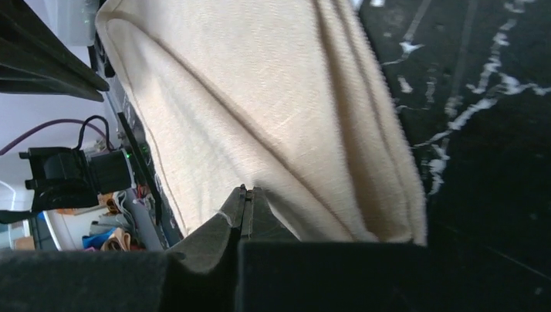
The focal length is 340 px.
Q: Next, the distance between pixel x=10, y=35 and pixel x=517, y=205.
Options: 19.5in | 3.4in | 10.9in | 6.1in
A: 10.9in
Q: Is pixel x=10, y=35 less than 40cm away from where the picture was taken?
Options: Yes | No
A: Yes
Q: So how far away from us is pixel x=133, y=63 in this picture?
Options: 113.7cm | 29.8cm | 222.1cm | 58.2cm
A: 29.8cm
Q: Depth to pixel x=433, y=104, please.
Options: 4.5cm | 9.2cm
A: 9.2cm
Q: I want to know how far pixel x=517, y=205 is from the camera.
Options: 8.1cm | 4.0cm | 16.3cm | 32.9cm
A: 8.1cm
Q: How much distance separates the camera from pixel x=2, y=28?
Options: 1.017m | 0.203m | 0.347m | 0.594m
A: 0.203m
